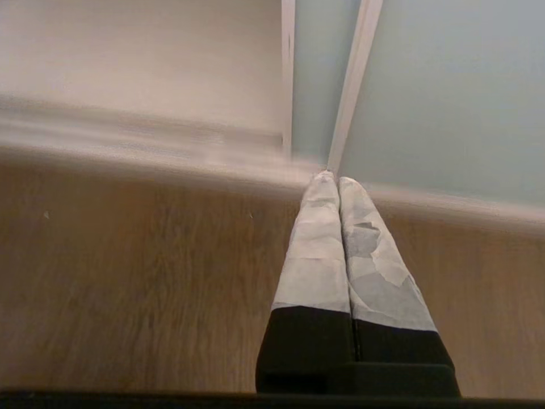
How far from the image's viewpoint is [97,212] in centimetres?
76.4

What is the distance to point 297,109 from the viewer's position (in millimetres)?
573

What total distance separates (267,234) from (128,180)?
31.7cm

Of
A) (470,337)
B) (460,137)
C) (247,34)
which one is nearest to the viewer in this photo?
(460,137)

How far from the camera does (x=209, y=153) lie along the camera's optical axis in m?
0.733

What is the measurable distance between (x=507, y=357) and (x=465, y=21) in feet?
1.972

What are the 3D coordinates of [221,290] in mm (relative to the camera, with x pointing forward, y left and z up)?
(697, 94, -162)

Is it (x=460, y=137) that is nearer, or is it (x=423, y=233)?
(x=460, y=137)

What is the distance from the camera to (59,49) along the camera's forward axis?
837 mm

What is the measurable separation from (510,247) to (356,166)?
0.401 metres

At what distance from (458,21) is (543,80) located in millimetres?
142

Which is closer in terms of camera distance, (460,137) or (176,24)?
(460,137)

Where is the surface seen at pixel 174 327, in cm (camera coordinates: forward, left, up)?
(67.3, 17.7, -22.2)

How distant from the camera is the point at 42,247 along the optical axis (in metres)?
0.737

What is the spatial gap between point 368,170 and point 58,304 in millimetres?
610

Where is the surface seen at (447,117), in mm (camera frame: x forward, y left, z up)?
(478, -237, 117)

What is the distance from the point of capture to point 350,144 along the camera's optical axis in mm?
564

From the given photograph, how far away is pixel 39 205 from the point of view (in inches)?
30.43

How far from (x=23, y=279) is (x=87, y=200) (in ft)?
0.598

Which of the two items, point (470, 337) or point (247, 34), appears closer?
point (470, 337)

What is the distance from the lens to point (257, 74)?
0.798 m

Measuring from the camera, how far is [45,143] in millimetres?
754

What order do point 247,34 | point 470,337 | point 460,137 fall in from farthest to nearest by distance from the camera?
point 247,34
point 470,337
point 460,137
